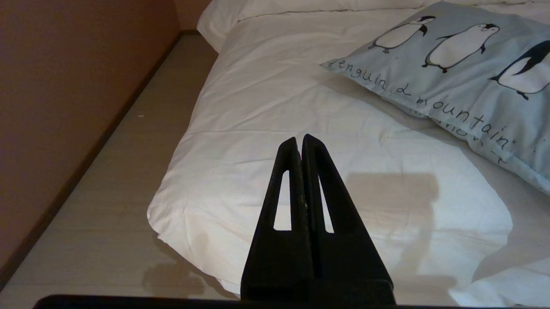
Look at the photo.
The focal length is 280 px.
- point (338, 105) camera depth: 586 mm
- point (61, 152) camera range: 1205 mm
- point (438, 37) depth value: 495 mm
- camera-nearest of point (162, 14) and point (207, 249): point (207, 249)
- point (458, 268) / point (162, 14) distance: 2314 mm
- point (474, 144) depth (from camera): 442 mm
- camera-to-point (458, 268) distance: 403 mm
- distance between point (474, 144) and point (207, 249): 471 mm
